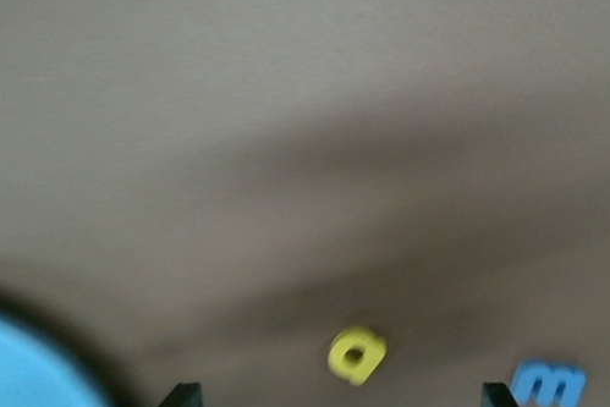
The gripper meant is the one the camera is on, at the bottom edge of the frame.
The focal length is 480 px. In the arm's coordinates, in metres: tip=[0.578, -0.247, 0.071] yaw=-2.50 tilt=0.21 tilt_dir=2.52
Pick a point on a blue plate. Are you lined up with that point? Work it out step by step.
Blue plate: pixel (27, 406)
Going straight down, the gripper lands at: (342, 293)
Gap right in the picture ≈ -0.158 m
Gap up in the picture ≈ -0.049 m
Picture right, in the arm's axes = (cos(yaw), sin(yaw)) = (cos(-2.50), sin(-2.50)) = (-0.801, -0.598)
Picture up, in the arm's axes = (-sin(yaw), cos(yaw)) = (0.598, -0.801)
Move = gap right × picture right + gap up × picture up = -0.158 × (-0.801, -0.598) + (-0.049) × (0.598, -0.801) = (0.097, 0.134) m
Target = tip + move = (0.578, -0.247) + (0.097, 0.134) = (0.675, -0.113) m
Distance to move = √(0.097² + 0.134²) = 0.165 m
Lined up (within 0.02 m)? 0.165 ≥ 0.02, so no
